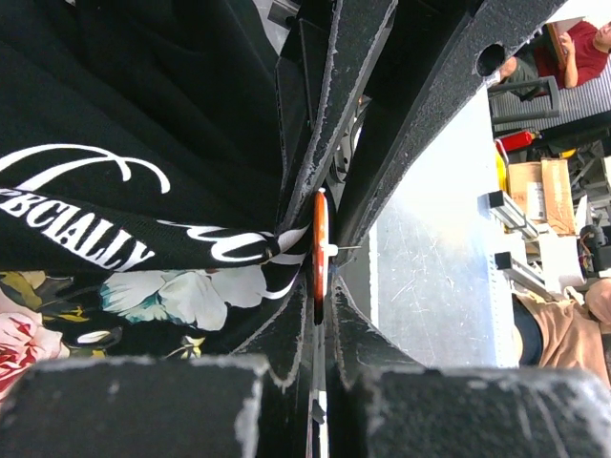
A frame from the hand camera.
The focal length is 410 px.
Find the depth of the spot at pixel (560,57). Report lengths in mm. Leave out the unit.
2799

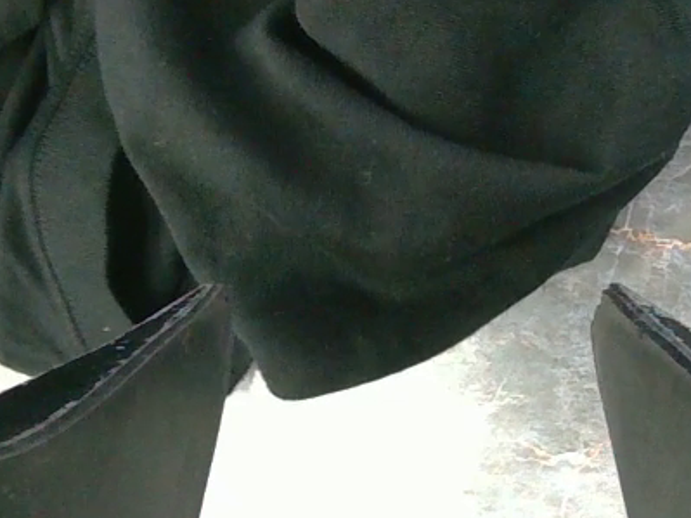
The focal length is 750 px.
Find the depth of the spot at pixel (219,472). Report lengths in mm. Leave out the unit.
235

